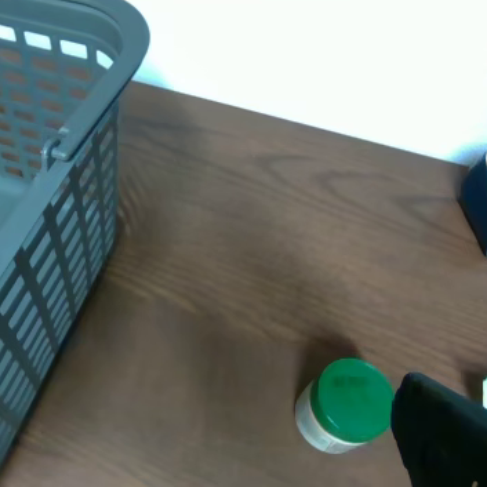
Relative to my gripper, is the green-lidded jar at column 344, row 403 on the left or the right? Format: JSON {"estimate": "right"}
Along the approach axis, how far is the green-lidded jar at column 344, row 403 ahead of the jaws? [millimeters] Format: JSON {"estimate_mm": 204}
